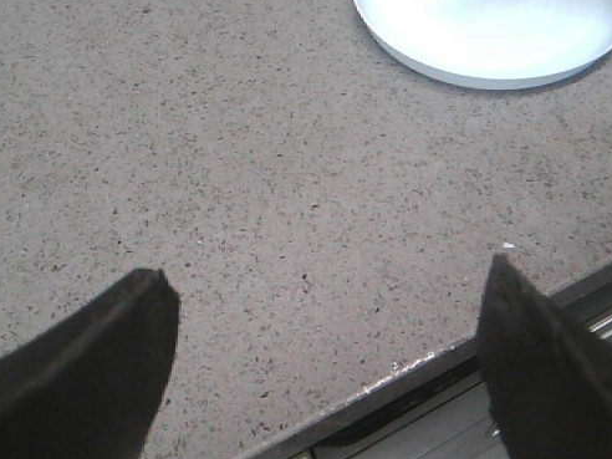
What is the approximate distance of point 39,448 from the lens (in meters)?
0.079

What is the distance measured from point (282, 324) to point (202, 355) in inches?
1.56

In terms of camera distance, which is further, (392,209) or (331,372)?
(392,209)

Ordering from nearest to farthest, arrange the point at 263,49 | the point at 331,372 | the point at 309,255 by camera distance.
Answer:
1. the point at 331,372
2. the point at 309,255
3. the point at 263,49

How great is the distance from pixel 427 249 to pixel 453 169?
0.171 ft

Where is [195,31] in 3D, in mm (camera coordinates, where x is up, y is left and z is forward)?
(133, 74, 404)

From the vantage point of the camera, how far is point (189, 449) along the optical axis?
0.273 m

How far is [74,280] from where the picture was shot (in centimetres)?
31.7

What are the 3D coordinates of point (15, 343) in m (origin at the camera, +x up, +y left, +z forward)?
(-0.054, 0.138, 0.304)

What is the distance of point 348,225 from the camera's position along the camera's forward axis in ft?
1.052

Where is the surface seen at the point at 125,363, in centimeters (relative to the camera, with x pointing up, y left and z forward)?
(-2.1, 2.8, 9.8)

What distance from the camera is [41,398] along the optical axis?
0.256 feet

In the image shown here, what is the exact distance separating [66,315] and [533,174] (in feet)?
0.822

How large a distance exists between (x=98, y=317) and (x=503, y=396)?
0.067 metres

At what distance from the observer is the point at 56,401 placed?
0.081m

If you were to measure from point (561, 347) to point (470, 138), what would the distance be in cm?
27.0

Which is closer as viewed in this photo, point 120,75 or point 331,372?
point 331,372

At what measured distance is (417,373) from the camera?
0.286 meters

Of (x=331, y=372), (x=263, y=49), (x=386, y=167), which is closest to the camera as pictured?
(x=331, y=372)

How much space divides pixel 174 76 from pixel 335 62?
4.03 inches

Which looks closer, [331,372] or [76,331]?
[76,331]

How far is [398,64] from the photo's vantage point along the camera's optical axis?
37.5cm

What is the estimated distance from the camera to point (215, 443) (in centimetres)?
27.3
